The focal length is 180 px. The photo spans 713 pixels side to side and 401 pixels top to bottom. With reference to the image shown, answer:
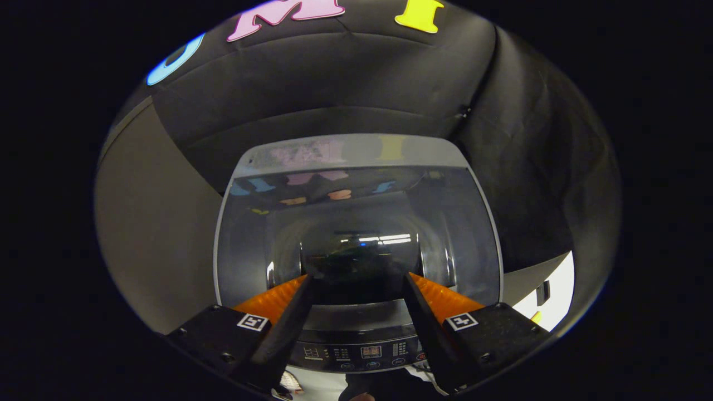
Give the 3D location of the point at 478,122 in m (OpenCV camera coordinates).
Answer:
(0.474, -0.390, 0.534)

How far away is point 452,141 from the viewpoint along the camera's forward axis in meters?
0.713

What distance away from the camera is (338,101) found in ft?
1.631

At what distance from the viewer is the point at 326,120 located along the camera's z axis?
1.819 feet

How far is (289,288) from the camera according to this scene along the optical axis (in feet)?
0.426

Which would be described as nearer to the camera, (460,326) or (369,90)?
(460,326)

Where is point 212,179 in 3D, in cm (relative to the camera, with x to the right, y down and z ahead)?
(-67.4, -15.0, 62.4)

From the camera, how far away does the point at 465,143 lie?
647 millimetres

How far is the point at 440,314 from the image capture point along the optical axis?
86 mm

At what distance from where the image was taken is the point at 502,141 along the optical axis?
0.474 m

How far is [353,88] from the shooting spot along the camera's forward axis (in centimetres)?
46.4

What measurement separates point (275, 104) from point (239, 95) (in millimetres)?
140

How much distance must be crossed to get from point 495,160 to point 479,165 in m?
0.086

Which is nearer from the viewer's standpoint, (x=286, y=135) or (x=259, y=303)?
(x=259, y=303)

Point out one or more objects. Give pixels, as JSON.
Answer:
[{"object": "pale wall panel", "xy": [150, 223]}, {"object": "display", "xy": [367, 351]}]

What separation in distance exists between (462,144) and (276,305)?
858 millimetres

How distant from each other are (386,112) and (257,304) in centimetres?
69.0

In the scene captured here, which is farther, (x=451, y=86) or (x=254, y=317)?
(x=451, y=86)
